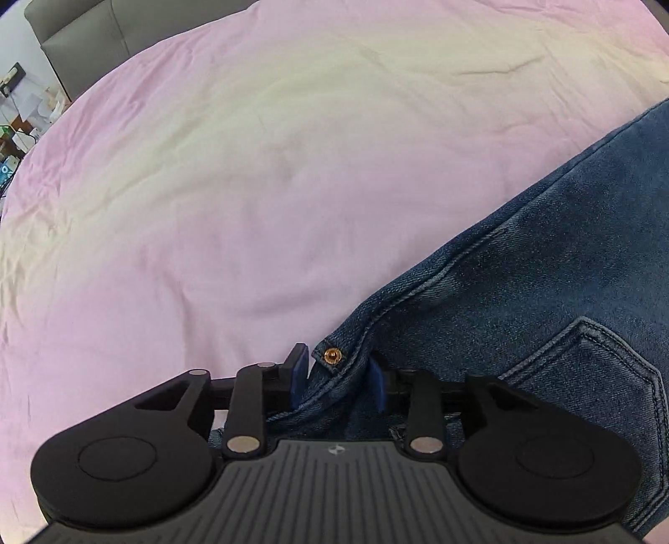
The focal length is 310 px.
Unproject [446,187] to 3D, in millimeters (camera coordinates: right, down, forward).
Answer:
(73, -64, 195)

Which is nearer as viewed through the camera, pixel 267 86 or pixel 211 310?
pixel 211 310

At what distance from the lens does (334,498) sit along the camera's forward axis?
4.7cm

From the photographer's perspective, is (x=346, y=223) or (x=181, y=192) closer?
(x=346, y=223)

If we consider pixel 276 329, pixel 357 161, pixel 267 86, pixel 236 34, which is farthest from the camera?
pixel 236 34

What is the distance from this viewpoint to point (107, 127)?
33.6 cm

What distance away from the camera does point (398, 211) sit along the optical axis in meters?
0.194

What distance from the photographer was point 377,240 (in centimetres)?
18.9

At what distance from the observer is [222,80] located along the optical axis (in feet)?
1.010

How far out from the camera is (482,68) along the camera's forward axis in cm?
24.3

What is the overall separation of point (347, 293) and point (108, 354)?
20.1 centimetres

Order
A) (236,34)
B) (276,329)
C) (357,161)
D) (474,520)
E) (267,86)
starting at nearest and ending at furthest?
(474,520) → (276,329) → (357,161) → (267,86) → (236,34)

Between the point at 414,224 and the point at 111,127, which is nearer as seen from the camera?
the point at 414,224

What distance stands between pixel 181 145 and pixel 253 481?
1.068ft

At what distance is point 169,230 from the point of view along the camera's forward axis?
0.229 m

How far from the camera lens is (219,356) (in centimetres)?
17.6

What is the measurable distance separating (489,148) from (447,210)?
0.074 meters

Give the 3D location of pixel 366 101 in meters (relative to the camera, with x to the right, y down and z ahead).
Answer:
(0.024, -0.161, 0.245)

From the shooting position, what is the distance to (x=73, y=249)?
0.849 feet

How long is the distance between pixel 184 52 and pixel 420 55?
39.1 cm

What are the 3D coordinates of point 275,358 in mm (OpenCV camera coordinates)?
(-37, 45, 170)

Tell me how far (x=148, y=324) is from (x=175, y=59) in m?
0.458

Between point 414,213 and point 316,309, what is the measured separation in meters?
0.088
